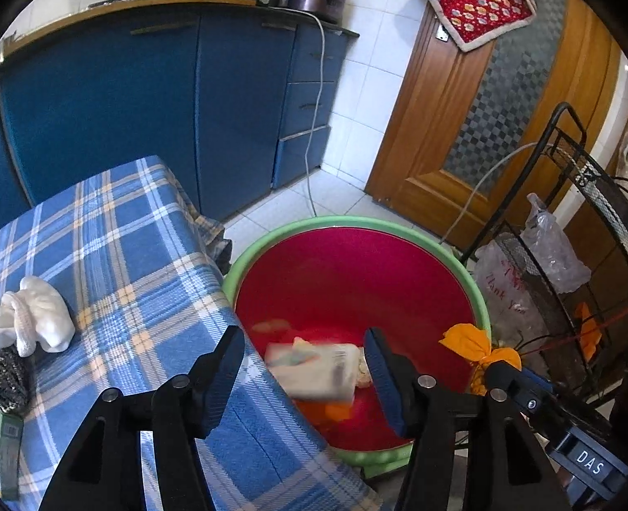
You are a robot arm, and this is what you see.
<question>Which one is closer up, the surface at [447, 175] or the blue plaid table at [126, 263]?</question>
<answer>Closer: the blue plaid table at [126, 263]</answer>
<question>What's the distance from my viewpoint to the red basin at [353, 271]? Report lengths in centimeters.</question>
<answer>32.1cm from the camera.</answer>
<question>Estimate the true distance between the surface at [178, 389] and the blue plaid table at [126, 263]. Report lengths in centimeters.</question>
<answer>That's roughly 13.7cm.</answer>
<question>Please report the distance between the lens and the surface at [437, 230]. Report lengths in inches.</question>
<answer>It's about 45.3in away.</answer>
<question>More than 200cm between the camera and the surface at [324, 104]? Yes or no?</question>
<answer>no</answer>
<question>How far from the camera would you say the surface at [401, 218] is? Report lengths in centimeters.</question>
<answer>I'd say 121.7cm.</answer>
